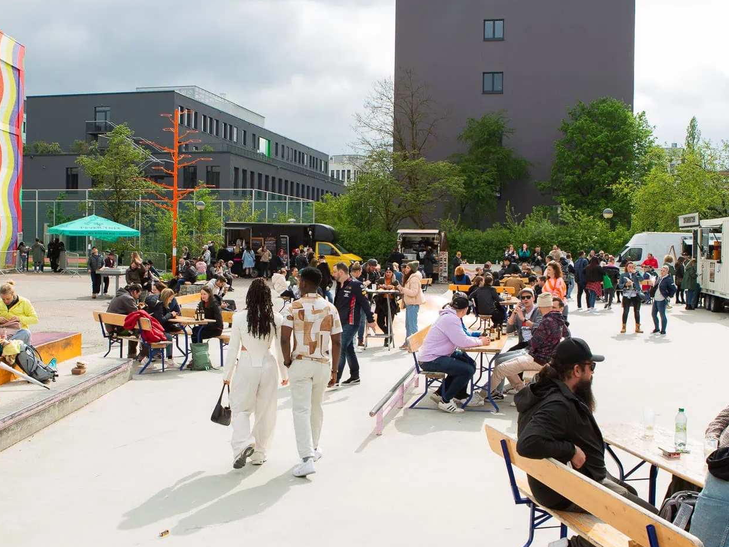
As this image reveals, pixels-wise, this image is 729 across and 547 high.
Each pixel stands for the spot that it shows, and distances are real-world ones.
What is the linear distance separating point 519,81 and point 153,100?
27.9m

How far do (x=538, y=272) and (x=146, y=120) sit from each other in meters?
40.2

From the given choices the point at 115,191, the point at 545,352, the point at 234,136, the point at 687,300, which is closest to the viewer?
the point at 545,352

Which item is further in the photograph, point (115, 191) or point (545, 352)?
point (115, 191)

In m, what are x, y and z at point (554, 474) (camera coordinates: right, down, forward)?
(1.01, 1.08, 4.22)

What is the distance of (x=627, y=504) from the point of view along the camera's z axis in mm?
3594

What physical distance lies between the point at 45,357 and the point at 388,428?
4993 mm

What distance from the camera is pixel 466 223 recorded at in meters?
45.1

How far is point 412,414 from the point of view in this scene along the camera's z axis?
29.0 feet

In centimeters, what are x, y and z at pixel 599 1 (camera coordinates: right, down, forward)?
(1308, -1519, 4420)

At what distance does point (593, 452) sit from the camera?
4.44 m

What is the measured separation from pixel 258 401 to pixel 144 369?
531 centimetres

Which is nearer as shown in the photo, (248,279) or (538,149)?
(248,279)

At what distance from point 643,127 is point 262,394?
42.4 m

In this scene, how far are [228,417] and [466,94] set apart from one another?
41.0 m

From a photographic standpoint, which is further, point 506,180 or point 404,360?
point 506,180

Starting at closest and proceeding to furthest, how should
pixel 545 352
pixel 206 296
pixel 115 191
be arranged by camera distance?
pixel 545 352
pixel 206 296
pixel 115 191

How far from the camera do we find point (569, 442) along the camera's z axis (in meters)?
4.33

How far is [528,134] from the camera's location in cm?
4571

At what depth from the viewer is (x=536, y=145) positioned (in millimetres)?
45765

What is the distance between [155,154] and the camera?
5820 cm

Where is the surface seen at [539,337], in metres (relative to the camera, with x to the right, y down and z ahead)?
(1.87, 0.69, 8.46)

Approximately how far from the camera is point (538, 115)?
1793 inches
